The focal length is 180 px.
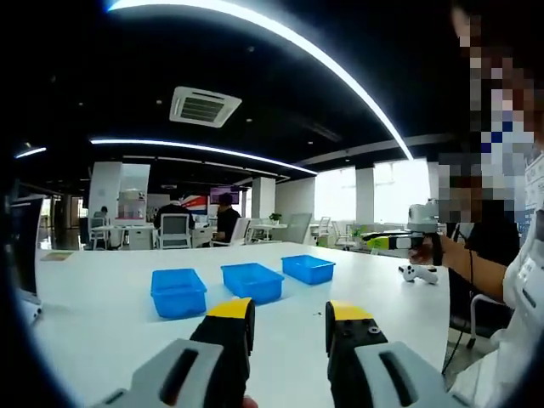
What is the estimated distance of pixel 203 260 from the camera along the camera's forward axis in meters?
0.76

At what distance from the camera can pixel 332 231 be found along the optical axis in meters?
4.52

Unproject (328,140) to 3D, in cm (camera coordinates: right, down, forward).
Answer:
(92.9, -164.3, 350.2)

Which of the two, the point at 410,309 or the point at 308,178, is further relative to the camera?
the point at 308,178

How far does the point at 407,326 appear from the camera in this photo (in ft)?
0.80

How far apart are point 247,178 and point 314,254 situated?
16.064 feet

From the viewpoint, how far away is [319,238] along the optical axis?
4.48 metres

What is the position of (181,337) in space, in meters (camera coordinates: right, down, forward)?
(-0.177, 0.206, 0.219)

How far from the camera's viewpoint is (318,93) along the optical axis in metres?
2.04

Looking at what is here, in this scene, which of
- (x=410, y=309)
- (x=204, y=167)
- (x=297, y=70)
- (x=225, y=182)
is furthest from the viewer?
(x=225, y=182)

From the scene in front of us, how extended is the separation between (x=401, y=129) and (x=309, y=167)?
2.73m

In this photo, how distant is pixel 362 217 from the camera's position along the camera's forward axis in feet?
13.83

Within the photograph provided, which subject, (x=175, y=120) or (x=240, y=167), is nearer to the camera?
(x=175, y=120)

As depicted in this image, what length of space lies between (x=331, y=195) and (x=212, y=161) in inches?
134.28

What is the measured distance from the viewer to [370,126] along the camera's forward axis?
2765 mm

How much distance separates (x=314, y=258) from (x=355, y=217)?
405.6 centimetres

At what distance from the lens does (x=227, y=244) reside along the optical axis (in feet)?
7.31

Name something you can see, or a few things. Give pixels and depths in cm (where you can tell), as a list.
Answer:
- small white controller [419, 273]: 44.6 cm
- white table [103, 323]
